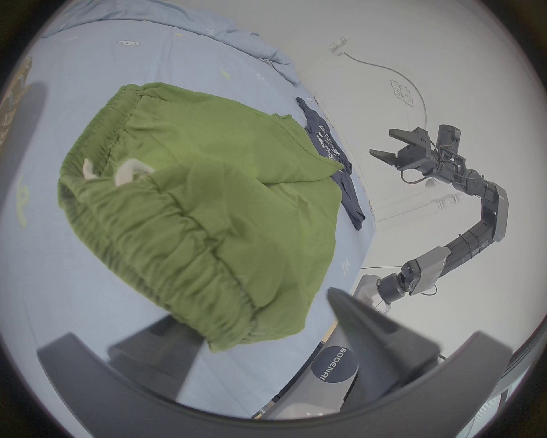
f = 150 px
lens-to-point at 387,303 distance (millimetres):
339
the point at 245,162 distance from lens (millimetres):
161
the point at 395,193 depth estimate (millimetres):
713
